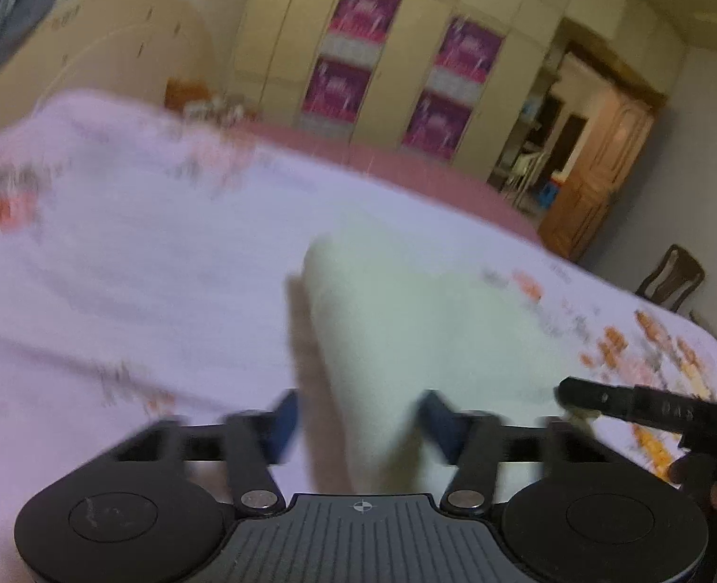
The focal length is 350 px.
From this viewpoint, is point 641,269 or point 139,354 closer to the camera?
point 139,354

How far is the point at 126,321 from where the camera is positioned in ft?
0.71

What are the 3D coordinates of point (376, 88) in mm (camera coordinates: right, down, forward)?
(116, -1395, 2141)

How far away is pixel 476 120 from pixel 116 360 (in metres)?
2.64

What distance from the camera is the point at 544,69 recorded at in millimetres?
2102

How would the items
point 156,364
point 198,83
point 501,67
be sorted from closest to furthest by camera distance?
point 156,364
point 198,83
point 501,67

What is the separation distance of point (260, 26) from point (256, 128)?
2.501 ft

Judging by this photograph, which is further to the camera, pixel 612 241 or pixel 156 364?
pixel 612 241

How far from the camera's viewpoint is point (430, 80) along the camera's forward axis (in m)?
2.09

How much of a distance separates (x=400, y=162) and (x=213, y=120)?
1372 millimetres

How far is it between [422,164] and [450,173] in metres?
0.23

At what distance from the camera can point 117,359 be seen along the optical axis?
7.59 inches

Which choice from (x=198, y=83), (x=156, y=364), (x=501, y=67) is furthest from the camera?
(x=501, y=67)

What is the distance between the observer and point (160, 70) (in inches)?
43.52

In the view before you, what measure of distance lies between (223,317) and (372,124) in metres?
2.38

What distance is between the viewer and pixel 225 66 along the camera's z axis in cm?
181.4

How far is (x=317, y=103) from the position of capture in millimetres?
2201

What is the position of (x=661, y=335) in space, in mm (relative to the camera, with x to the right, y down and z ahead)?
(676, 84, 569)

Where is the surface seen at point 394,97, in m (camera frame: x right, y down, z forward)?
(0.240, -1.345, 2.179)

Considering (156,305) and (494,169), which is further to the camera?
(494,169)

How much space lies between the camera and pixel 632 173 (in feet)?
7.18

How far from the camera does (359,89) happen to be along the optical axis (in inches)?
84.28

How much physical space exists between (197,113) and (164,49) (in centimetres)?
45.2
